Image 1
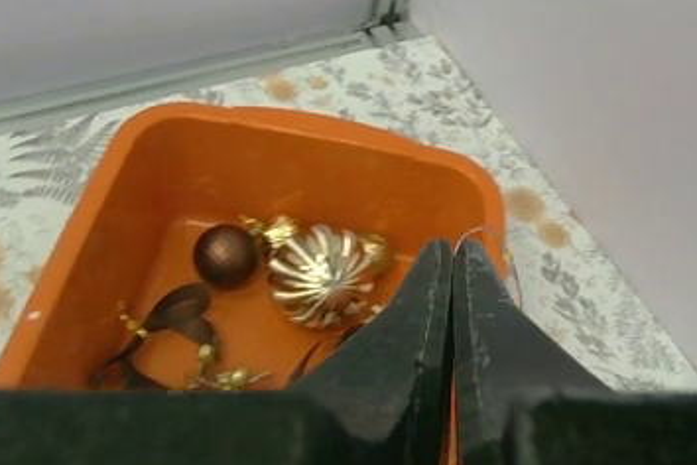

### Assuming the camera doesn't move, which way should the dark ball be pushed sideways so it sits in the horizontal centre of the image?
Right.

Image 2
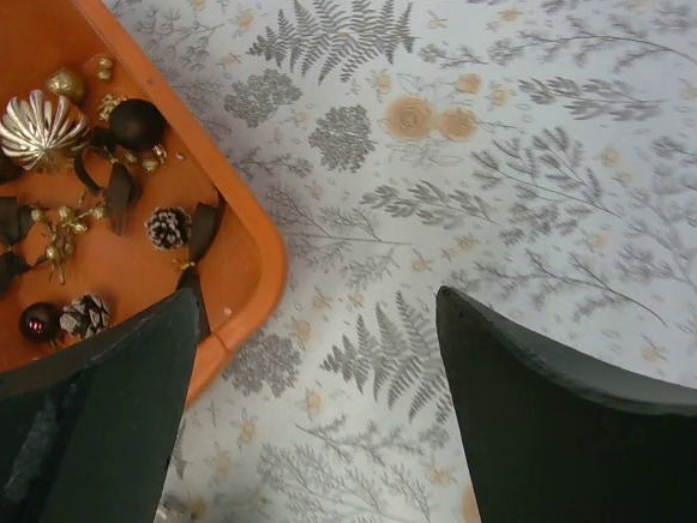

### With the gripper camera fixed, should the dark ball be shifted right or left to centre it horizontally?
Right.

